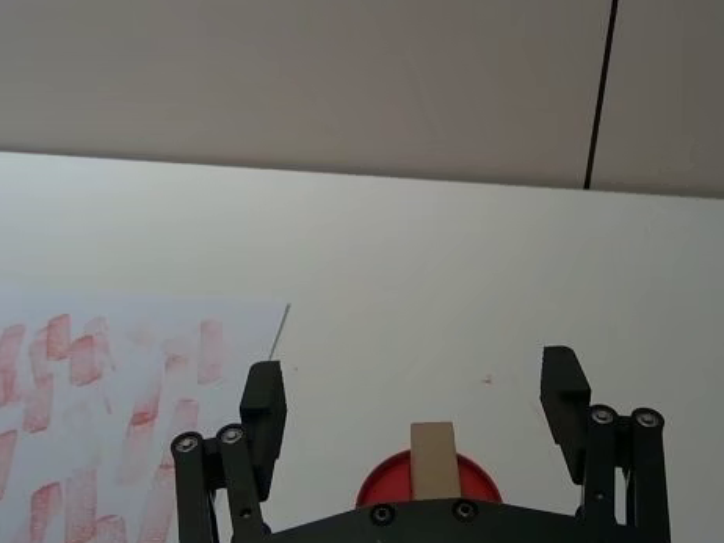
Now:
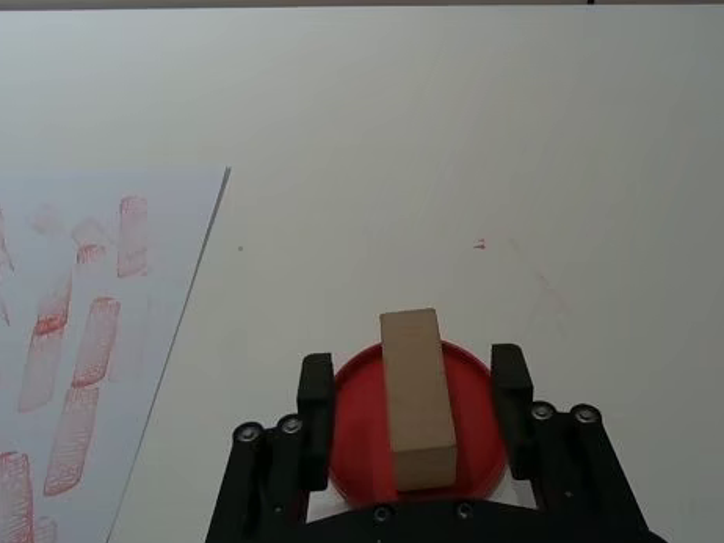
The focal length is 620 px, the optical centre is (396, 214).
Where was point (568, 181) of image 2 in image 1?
[559, 333]
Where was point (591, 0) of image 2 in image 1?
[587, 184]
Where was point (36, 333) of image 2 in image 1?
[132, 423]
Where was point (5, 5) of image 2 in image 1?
[113, 154]
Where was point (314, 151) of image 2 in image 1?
[358, 294]
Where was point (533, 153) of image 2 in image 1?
[533, 309]
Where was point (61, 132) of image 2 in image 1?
[156, 262]
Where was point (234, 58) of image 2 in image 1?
[297, 213]
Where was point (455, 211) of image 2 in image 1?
[468, 351]
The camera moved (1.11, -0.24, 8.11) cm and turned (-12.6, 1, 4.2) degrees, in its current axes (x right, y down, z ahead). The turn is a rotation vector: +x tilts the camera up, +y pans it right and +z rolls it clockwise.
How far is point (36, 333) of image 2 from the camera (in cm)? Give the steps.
Match in image 1: (132, 423)
Lens distortion: small
With the camera's turn undone = (132, 423) rotated by (12.6, -1, -4.2) degrees = (143, 299)
Parallax in x = 143 - 36 = 107 px
Pixels from centre = 143 - 396 = -253 px
Depth = (focal length * move right - pixels from centre * move ahead) / parallax = (620 * 1.11 - (-253) * 8.11) / 107 = (688.2 - (-2051.83)) / 107 = 2740.03 / 107 = 25.6 cm
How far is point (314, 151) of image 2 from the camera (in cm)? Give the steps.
Match in image 1: (358, 294)
Lens distortion: small
With the camera's turn undone = (358, 294) rotated by (12.6, -1, -4.2) degrees = (348, 160)
Parallax in x = 348 - 314 = 34 px
Pixels from centre = 348 - 396 = -48 px
Depth = (focal length * move right - pixels from centre * move ahead) / parallax = (620 * 1.11 - (-48) * 8.11) / 34 = (688.2 - (-389.28)) / 34 = 1077.48 / 34 = 31.7 cm
